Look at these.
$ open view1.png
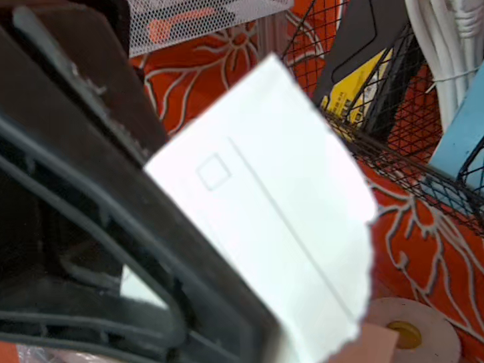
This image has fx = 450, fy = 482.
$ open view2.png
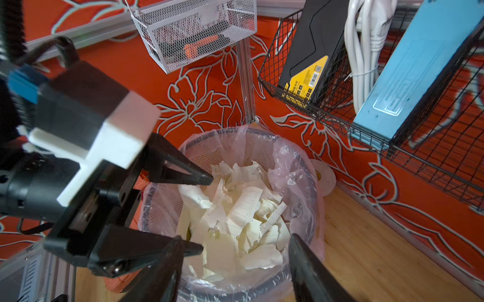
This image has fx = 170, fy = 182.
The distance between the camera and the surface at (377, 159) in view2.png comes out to 15.4 in.
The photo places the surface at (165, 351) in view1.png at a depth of 3.0 in.
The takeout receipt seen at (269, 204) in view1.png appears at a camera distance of 2.6 in.
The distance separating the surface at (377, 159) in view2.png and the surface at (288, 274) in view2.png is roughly 14.6 in.
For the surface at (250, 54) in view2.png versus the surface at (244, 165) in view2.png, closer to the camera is the surface at (244, 165) in view2.png.
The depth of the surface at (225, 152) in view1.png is 2.7 in.
